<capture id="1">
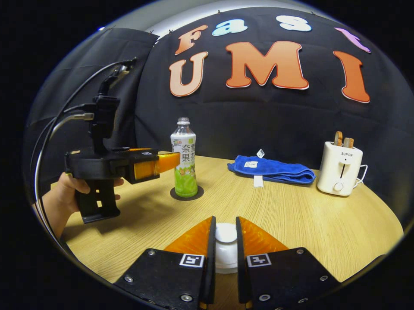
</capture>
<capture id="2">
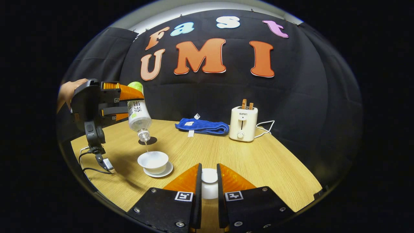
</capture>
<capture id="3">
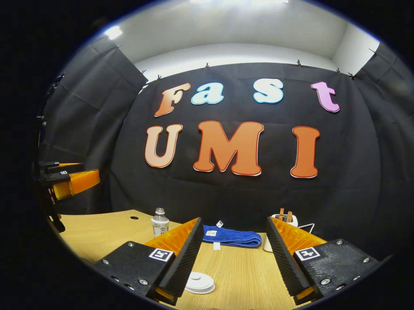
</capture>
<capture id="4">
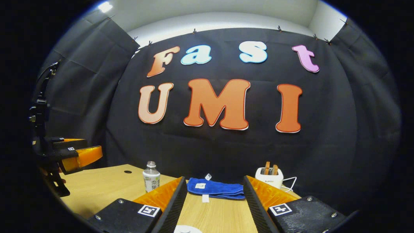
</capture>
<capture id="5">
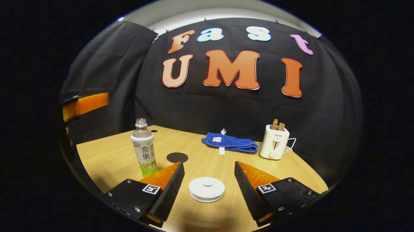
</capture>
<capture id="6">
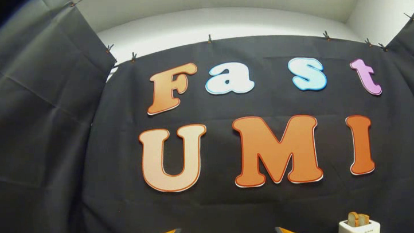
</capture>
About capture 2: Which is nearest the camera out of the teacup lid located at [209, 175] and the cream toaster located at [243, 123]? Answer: teacup lid
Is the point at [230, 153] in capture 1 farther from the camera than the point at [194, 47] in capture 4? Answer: No.
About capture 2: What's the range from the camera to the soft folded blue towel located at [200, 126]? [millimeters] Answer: 586
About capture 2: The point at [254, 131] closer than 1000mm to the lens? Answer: Yes.
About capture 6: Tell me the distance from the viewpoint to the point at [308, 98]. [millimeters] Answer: 764
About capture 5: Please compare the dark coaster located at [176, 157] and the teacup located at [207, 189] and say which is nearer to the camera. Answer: teacup
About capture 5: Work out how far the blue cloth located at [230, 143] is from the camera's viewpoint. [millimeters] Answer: 552
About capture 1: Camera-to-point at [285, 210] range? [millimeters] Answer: 247
